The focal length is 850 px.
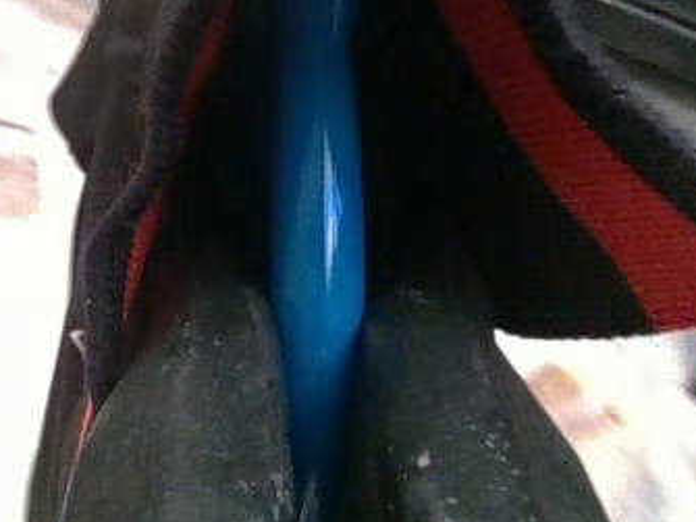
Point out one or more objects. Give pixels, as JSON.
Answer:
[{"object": "blue plastic hanger", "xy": [314, 236]}]

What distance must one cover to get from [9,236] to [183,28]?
97.9 centimetres

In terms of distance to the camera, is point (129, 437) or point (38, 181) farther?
point (38, 181)

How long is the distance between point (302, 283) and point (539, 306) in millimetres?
26

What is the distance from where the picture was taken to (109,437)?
60 mm

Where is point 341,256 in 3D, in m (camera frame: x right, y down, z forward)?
(-0.001, 0.000, 0.073)

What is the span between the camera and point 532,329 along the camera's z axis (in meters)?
0.088

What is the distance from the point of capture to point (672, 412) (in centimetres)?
103.8

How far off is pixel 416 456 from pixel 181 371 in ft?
0.058

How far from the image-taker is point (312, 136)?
0.243 feet

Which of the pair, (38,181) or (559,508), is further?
(38,181)

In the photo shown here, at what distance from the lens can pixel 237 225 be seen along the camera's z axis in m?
0.080

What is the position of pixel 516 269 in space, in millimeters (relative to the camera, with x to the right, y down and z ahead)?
(16, 1, 85)

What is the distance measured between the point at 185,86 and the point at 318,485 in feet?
0.115

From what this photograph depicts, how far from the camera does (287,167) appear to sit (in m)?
0.074

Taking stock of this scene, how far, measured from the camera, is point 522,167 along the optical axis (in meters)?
0.077

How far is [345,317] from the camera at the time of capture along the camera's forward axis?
0.073 metres
